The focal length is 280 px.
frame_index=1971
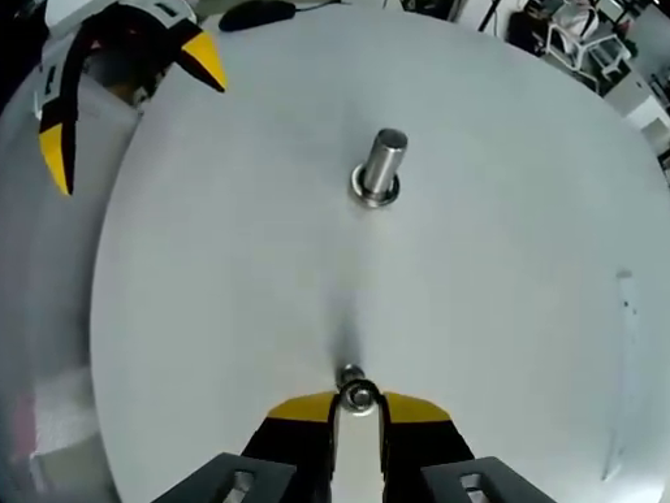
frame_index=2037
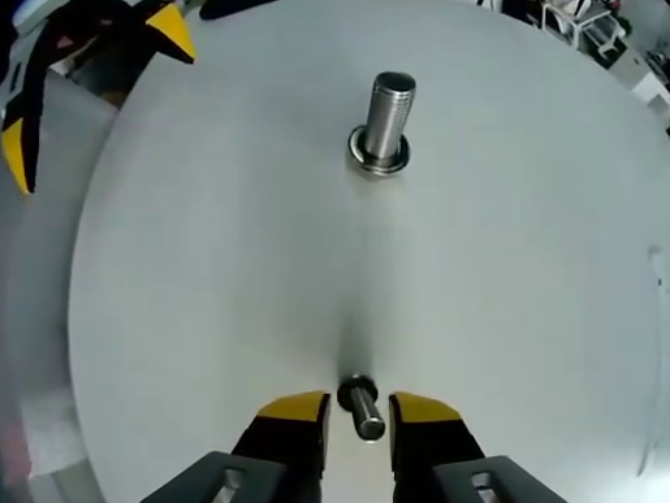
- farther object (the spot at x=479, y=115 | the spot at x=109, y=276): The spot at x=479, y=115
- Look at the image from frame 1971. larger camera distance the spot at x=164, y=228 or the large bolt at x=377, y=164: The spot at x=164, y=228
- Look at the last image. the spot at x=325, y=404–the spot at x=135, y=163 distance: 0.223 meters
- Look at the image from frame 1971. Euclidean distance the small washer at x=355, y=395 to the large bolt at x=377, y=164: 0.132 meters
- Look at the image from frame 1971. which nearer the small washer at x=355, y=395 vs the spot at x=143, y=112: The small washer at x=355, y=395
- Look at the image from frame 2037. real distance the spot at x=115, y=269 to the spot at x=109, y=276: 0.007 meters
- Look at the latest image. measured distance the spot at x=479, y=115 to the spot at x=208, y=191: 0.214 meters
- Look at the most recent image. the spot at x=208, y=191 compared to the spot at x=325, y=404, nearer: The spot at x=325, y=404
